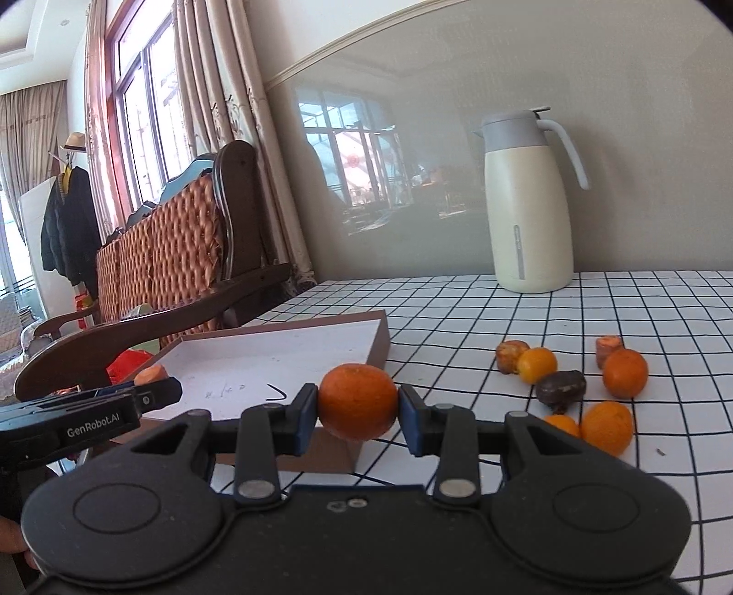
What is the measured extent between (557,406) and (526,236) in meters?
0.29

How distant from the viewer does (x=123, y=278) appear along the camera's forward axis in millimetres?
1266

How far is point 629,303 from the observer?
0.35 m

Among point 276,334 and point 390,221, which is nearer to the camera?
point 276,334

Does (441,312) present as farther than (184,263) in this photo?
No

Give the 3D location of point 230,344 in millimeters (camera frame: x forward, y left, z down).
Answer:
(468, 184, 49)

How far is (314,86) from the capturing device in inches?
26.55

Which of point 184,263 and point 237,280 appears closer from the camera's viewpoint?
point 237,280

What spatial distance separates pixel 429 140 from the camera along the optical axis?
59.1 centimetres

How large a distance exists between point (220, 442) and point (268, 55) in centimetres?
99.0

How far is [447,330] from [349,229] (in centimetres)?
43.7

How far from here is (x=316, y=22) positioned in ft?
2.00

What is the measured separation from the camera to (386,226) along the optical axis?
28.30 inches

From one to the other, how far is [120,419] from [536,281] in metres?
0.50

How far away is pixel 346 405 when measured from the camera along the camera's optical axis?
0.12m

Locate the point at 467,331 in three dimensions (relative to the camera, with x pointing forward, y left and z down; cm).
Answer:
(40.7, -13.3, 2.6)

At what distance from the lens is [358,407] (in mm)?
119

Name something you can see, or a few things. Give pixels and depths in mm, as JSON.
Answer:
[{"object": "dark fruit", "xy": [561, 388], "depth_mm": 215}, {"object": "orange", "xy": [358, 398], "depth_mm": 120}, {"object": "cream thermos jug", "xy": [527, 206], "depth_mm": 419}]
